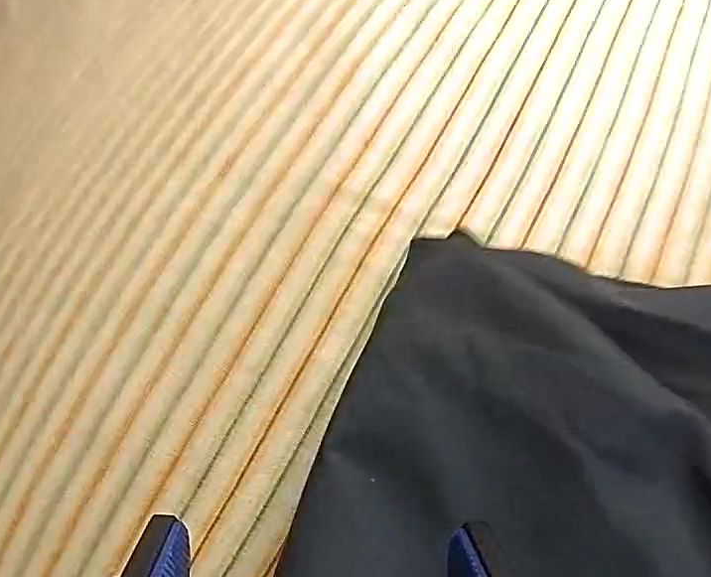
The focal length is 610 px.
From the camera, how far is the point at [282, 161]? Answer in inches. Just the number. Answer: 7.3
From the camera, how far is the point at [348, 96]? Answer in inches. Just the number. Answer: 7.6
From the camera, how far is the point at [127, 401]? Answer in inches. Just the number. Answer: 6.4
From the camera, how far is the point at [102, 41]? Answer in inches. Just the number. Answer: 8.9
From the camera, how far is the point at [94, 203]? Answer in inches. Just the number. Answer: 7.5
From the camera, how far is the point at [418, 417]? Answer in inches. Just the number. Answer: 6.1
